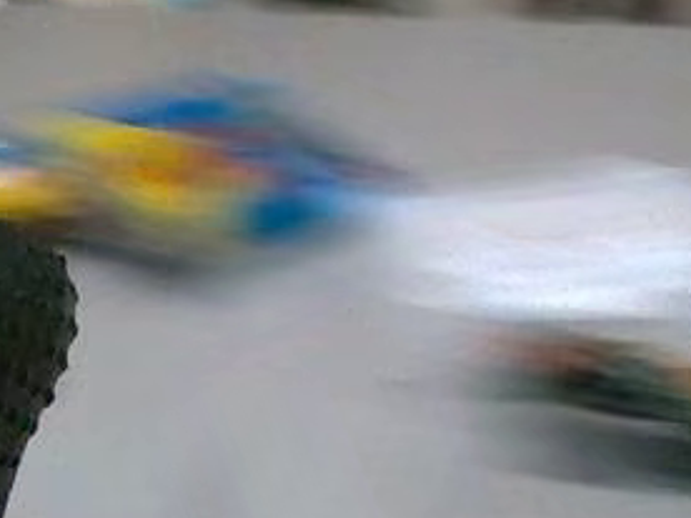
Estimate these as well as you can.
Query: Find the depth of the surface at (249, 103).
(A) 18 inches (B) 7 inches (C) 11 inches
Result: (A) 18 inches
Query: Check whether the distance from the camera to the surface at (349, 183) is below 10 inches.
(A) Yes (B) No
Result: (B) No
Query: I'd like the distance from the camera to the surface at (219, 501).
(A) 18 inches (B) 29 inches (C) 45 inches (D) 11 inches
Result: (D) 11 inches
Query: what is distance of the surface at (199, 201) to the camera
(A) 4 inches (B) 7 inches (C) 31 inches (D) 15 inches
Result: (D) 15 inches
Query: Please verify whether the lens is less than 8.7 inches from the surface at (26, 334).
(A) No (B) Yes
Result: (B) Yes
Query: The surface at (572, 243) is it farther from camera than the surface at (319, 238)?
(A) No (B) Yes
Result: (A) No
Query: Q: distance between the surface at (572, 243) and the surface at (349, 183)?
(A) 2 inches (B) 1 inch (C) 3 inches (D) 4 inches
Result: (D) 4 inches
